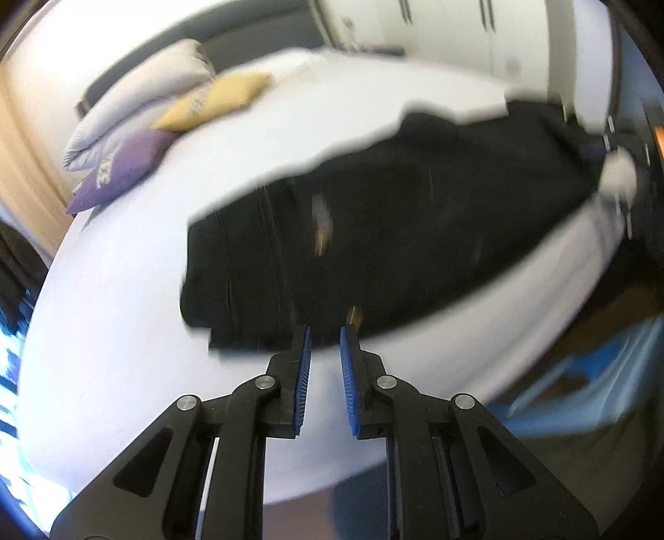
1. Distance between the white bed seen at (124, 332) and the spot at (215, 161) please
(Unit: meters)
0.458 metres.
2. Give me the depth of the white bed seen at (124, 332). (Unit: meters)
0.308 metres.
3. Figure out the depth difference between the spot at (108, 203) and the closer spot at (405, 394)
(Unit: meters)
0.605 metres.
4. Calculate the distance from the spot at (330, 61) to the spot at (214, 194). (Unit: meters)
1.459 metres.
